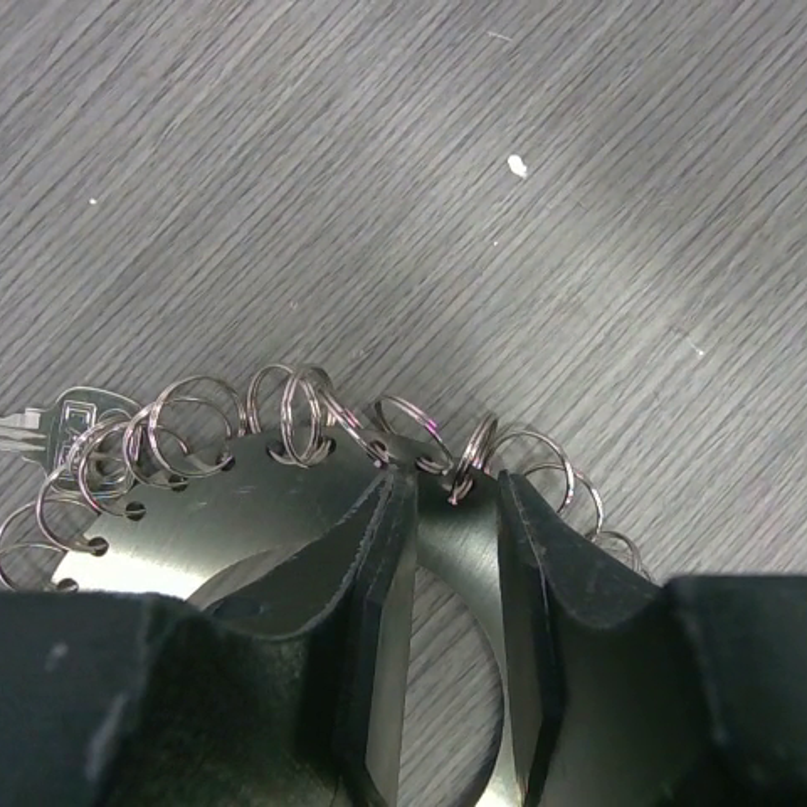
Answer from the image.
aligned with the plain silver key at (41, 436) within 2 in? No
